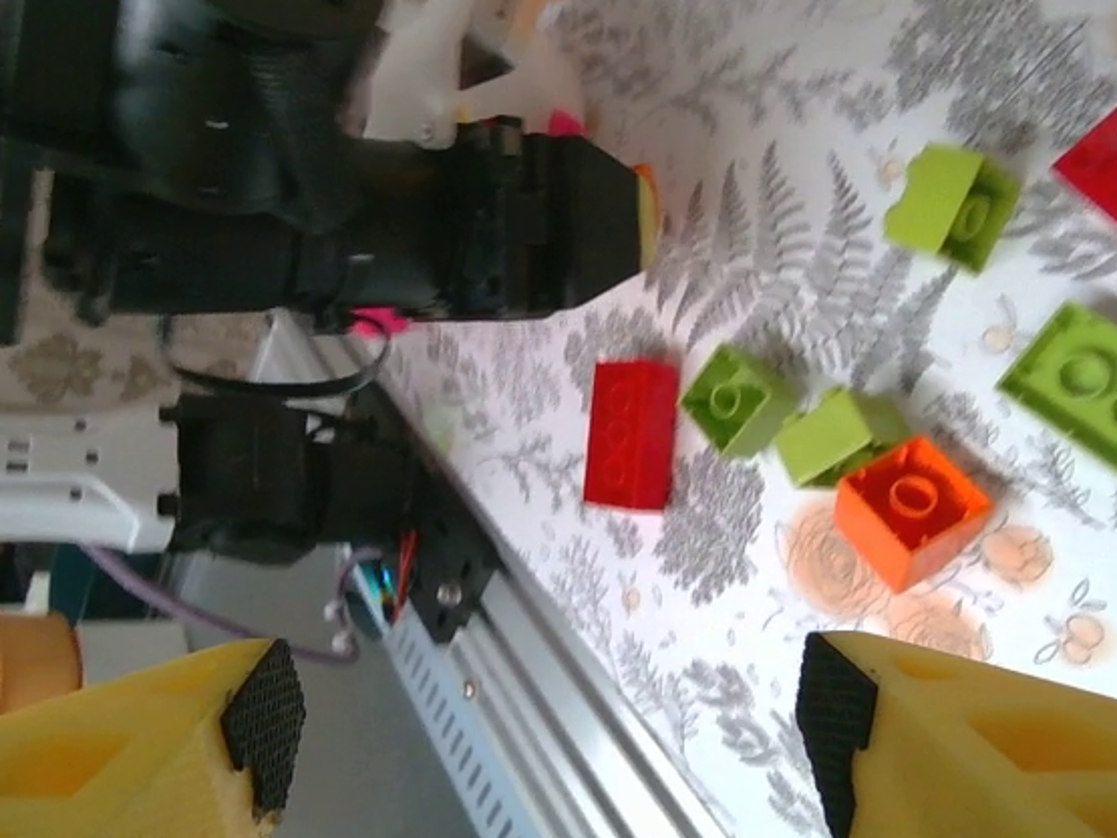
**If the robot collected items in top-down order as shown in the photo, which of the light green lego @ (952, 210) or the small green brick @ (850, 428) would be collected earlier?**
the light green lego

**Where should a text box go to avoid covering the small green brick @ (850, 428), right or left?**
left

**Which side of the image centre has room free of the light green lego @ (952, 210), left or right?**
left

